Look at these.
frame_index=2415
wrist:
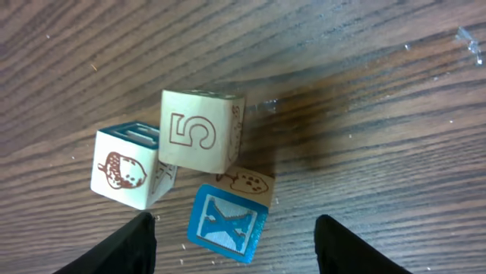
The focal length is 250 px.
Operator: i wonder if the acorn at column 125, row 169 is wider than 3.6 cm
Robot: No.
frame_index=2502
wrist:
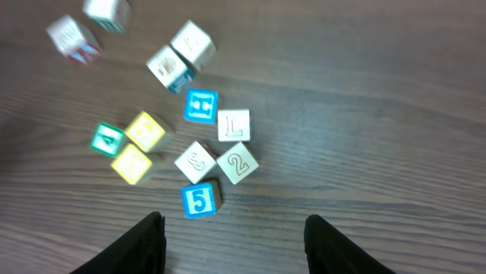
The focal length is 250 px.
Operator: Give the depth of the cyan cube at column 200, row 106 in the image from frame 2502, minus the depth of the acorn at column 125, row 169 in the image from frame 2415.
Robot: 13.0 cm.
